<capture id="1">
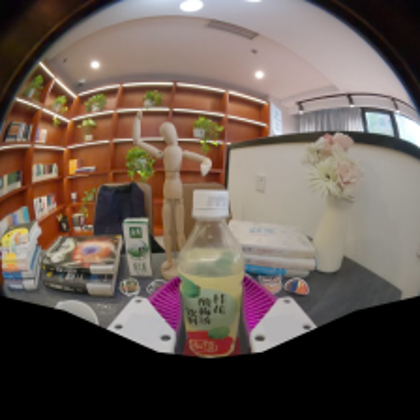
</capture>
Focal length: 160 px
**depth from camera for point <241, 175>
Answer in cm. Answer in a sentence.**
Point <241, 175> is at a depth of 110.7 centimetres.

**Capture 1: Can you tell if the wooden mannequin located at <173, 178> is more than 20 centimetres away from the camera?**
Yes

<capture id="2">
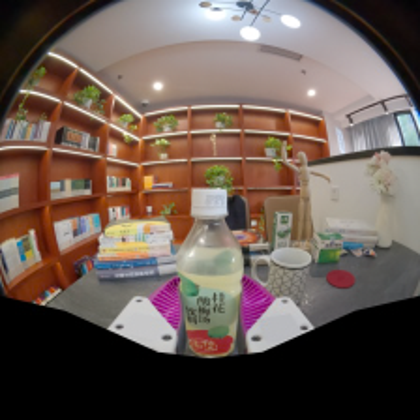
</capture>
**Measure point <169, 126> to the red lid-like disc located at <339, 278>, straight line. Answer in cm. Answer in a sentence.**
As the crow flies, point <169, 126> to the red lid-like disc located at <339, 278> is 264.5 centimetres.

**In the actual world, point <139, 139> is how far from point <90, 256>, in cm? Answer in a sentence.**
Taking depth into account, point <139, 139> and point <90, 256> are 190.6 centimetres apart.

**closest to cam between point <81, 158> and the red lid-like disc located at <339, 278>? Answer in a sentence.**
Between point <81, 158> and the red lid-like disc located at <339, 278>, the one that comes first in depth is the red lid-like disc located at <339, 278>.

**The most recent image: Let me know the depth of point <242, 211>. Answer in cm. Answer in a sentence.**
Point <242, 211> appears at a camera distance of 103.5 centimetres.

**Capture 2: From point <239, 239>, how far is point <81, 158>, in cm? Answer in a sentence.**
The actual distance between point <239, 239> and point <81, 158> is close to 190.4 centimetres.

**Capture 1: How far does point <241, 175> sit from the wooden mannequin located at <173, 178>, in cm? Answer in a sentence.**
The real-world distance between the wooden mannequin located at <173, 178> and point <241, 175> is approximately 86.8 centimetres.

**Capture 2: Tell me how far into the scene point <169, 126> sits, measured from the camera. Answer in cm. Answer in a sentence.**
The distance between the lens and point <169, 126> is 226.4 centimetres.

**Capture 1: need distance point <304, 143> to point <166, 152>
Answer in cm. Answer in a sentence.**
The estimated distance from point <166, 152> to point <304, 143> is 59.9 centimetres.

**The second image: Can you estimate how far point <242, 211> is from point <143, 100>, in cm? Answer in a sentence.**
Measured in 3D, the distance from point <143, 100> to point <242, 211> is 241.7 centimetres.

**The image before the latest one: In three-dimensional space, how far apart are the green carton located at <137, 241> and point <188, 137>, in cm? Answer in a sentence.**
The green carton located at <137, 241> and point <188, 137> sit about 221.7 centimetres from each other.

